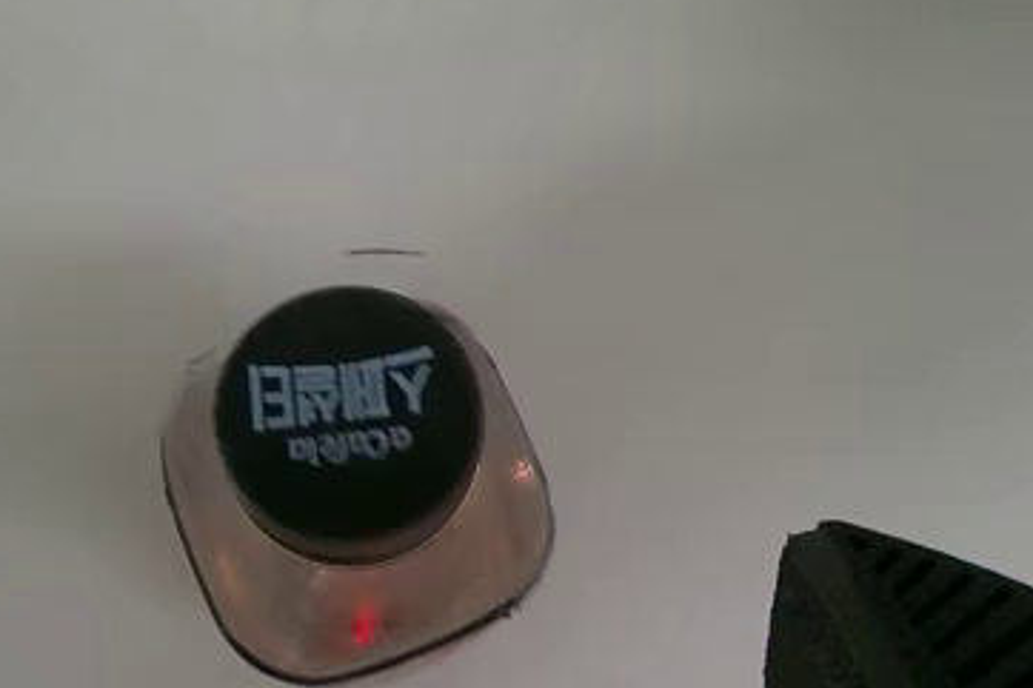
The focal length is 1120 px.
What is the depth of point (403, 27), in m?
0.360
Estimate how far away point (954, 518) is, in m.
0.333
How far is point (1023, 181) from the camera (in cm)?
36.0
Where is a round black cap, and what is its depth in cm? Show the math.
Location: (349, 395)
Edges: (323, 289), (374, 544)
Size in pixels = √((374 − 323)² + (544 − 289)²) = 260 px
True size ≈ 3.8 cm
Depth = focal length × true size ÷ size in pixels = 1120 × 3.8 ÷ 260 = 16.4 cm
